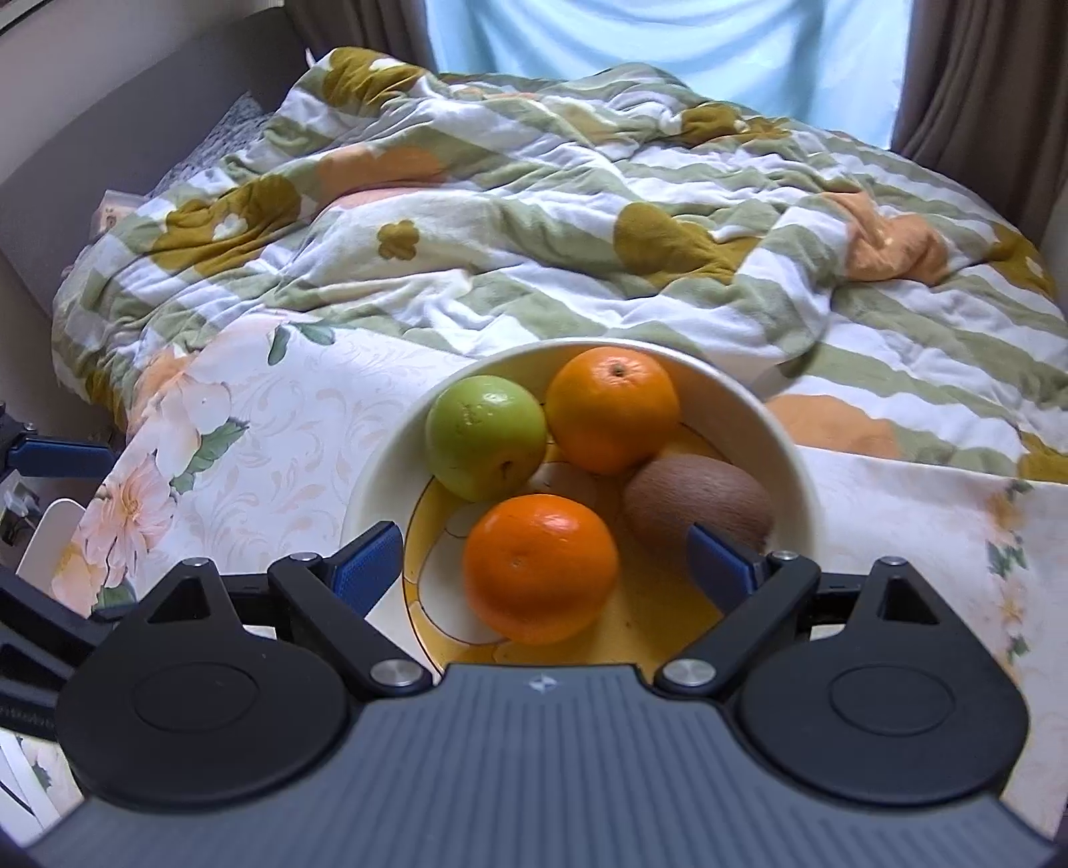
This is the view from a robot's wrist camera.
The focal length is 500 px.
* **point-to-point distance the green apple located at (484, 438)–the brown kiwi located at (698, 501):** 3 in
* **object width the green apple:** 2 in
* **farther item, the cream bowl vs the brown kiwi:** the cream bowl
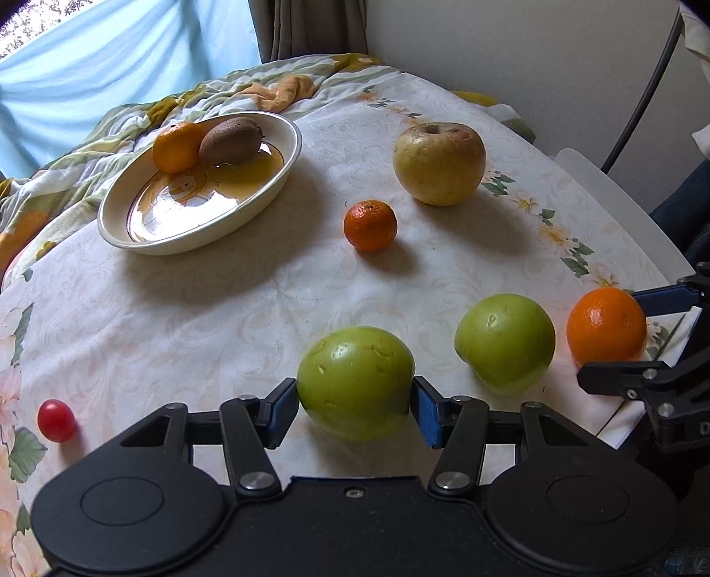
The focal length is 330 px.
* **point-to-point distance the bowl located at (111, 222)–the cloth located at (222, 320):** 6 in
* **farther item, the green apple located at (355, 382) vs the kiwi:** the kiwi
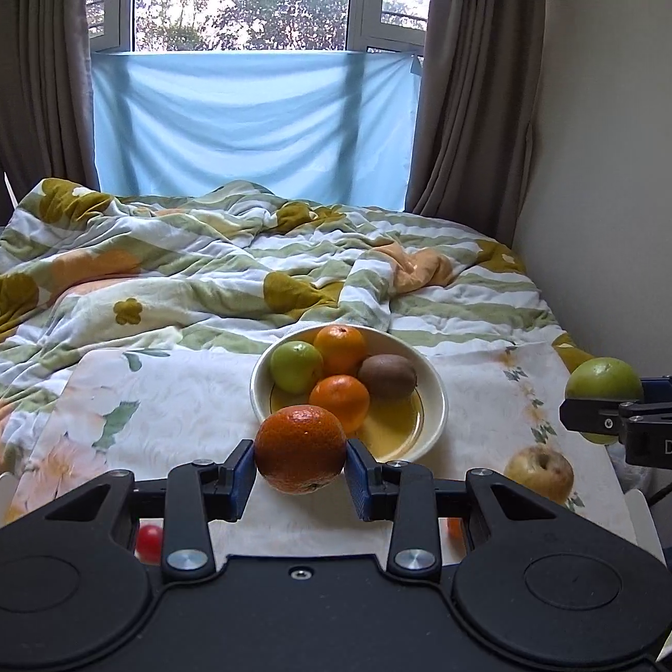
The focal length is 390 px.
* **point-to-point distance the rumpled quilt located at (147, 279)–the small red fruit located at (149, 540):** 26 in
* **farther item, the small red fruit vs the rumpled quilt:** the rumpled quilt
